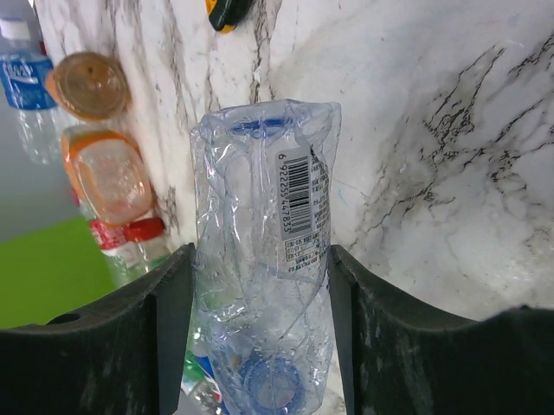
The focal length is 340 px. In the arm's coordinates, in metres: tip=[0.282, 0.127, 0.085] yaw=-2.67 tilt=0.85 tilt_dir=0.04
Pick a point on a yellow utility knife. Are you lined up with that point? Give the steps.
Yellow utility knife: at (226, 13)
Where the gripper would land if it went straight down: (266, 254)
Error right in the image ~ -0.084 m
Error up in the image ~ 0.090 m
Image right, in the arm's axes = (cos(yaw), sin(yaw)) = (cos(-2.67), sin(-2.67)) = (-0.891, -0.454)
Image up, in the arm's axes = (-sin(yaw), cos(yaw)) = (0.454, -0.891)
Move = error right * image right + error up * image up = -0.084 * (-0.891, -0.454) + 0.090 * (0.454, -0.891) = (0.116, -0.042) m
Goal = tip + move = (0.282, 0.127) + (0.116, -0.042) = (0.398, 0.085) m
Length of the move = sqrt(0.116**2 + (-0.042)**2) = 0.123 m
Lined up (within 0.02 m)? 0.123 >= 0.02, so no
